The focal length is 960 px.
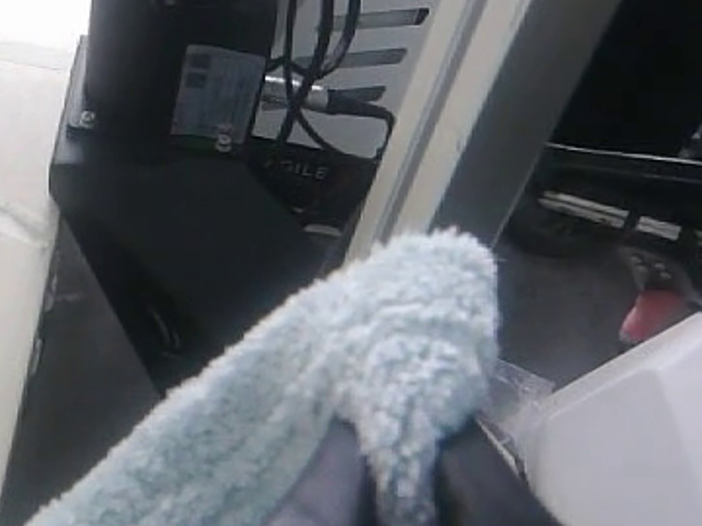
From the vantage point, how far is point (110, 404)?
0.473 metres

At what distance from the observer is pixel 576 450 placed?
1.548ft

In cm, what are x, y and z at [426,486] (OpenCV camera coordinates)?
(0.8, 2.3, 9.9)

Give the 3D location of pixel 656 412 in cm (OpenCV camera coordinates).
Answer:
(14.5, 7.1, 44.9)

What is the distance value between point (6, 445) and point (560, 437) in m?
0.260

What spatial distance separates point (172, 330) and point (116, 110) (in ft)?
0.369

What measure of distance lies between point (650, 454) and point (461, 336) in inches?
13.92

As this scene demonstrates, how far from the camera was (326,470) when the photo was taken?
0.318 feet

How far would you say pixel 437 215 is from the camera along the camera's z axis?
168 millimetres

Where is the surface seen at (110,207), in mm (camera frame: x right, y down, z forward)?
(-116, -27, 470)

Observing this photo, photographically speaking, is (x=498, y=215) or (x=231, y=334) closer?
(x=498, y=215)

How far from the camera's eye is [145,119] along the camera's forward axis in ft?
1.576

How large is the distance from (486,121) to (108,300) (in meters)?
0.378

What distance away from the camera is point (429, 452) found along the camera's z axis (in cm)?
10.2

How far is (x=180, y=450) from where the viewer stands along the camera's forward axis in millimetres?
128

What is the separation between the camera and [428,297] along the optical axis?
0.124 m

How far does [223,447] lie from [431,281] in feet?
0.116

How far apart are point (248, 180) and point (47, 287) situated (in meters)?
0.111

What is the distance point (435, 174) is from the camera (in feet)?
0.550

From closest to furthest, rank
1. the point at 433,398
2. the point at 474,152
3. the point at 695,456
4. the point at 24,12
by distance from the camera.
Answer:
the point at 433,398, the point at 474,152, the point at 695,456, the point at 24,12

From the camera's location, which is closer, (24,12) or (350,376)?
(350,376)

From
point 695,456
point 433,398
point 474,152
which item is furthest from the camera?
point 695,456

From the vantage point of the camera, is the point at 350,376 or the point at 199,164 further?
the point at 199,164
